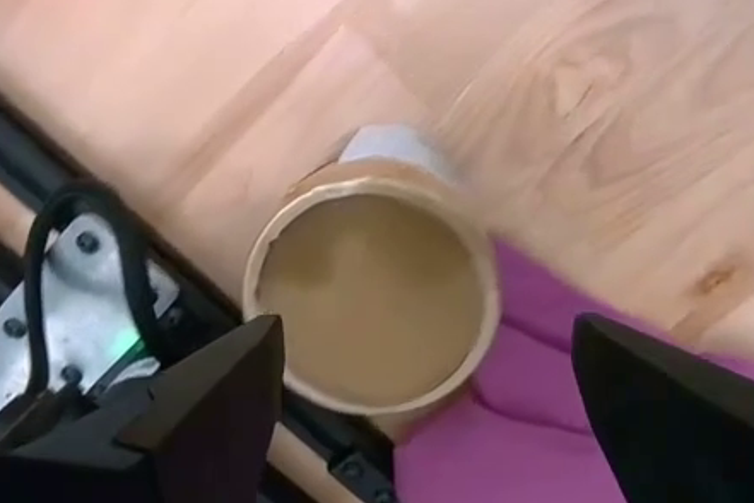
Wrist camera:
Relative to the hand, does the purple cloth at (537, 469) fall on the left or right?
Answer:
Right
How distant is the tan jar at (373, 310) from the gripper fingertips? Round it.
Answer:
Approx. 1in
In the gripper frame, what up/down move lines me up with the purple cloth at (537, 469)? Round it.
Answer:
Down: 4in
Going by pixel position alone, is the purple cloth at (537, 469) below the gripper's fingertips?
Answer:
Yes
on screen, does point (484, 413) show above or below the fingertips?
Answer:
Below
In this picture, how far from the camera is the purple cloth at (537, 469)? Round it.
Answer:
Approx. 9in
